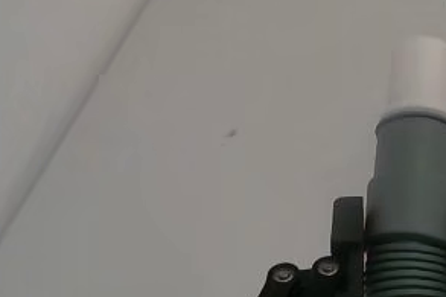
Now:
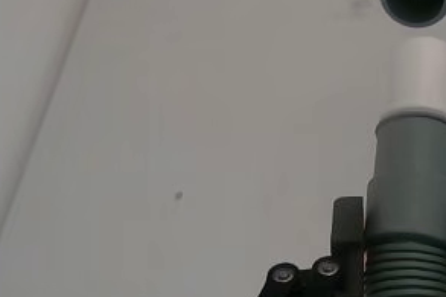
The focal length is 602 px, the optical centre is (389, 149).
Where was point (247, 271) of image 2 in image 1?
[285, 217]
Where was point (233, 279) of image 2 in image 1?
[270, 222]
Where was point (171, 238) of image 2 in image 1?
[218, 172]
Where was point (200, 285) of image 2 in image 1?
[236, 223]
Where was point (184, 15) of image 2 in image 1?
out of view
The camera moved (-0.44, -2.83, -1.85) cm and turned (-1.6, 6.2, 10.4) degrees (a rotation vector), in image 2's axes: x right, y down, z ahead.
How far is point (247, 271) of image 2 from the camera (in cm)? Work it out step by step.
Match in image 1: (285, 217)
Lens distortion: small
Corrected for the turn = (285, 217) rotated by (1.6, -6.2, -10.4) degrees = (230, 225)
Disparity in y = 225 − 271 = -46 px
Pixels from centre = 225 − 149 = 76 px
Depth = (focal length × move down − pixels from centre × move ahead) ÷ disparity = (602 × (-2.83) − 76 × (-1.85)) ÷ (-46) = (-1703.66 − (-140.6)) ÷ (-46) = -1563.06 ÷ (-46) = 34.0 cm
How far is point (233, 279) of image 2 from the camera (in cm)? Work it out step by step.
Match in image 1: (270, 222)
Lens distortion: small
Corrected for the turn = (270, 222) rotated by (1.6, -6.2, -10.4) degrees = (216, 233)
Disparity in y = 233 − 279 = -46 px
Pixels from centre = 233 − 149 = 84 px
Depth = (focal length × move down − pixels from centre × move ahead) ÷ disparity = (602 × (-2.83) − 84 × (-1.85)) ÷ (-46) = (-1703.66 − (-155.4)) ÷ (-46) = -1548.26 ÷ (-46) = 33.7 cm
